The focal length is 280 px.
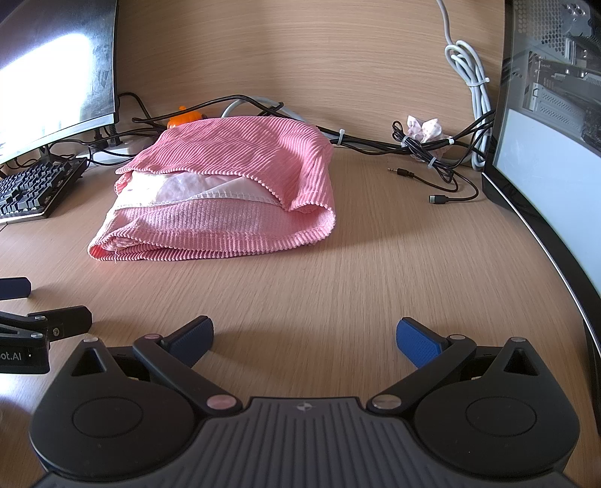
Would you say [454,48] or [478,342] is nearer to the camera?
[478,342]

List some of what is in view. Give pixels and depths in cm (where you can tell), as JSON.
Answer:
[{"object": "keyboard", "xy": [33, 184]}, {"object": "wooden desk", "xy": [375, 270], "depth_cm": 19.7}, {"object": "folded pink ribbed garment", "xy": [233, 187], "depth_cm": 19.5}]

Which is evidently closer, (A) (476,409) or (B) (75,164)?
(A) (476,409)

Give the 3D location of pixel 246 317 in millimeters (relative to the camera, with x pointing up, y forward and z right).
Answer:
(-38, 164, -36)

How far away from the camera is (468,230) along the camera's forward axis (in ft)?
0.787

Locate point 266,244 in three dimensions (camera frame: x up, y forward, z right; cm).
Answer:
(0.8, 20.2, -2.9)

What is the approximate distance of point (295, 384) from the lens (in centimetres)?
13.1

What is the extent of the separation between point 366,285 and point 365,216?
89 millimetres

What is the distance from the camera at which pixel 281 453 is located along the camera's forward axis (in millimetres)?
41

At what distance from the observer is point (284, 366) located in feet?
0.457

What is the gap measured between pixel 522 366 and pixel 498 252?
7.37 inches

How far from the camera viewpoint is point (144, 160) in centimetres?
22.3

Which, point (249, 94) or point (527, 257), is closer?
point (527, 257)

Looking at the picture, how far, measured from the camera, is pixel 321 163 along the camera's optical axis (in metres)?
0.221

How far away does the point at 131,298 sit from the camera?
0.561 ft

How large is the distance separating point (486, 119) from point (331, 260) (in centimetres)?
31.7

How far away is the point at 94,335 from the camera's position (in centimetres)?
14.1

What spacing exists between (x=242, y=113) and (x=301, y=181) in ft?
0.844
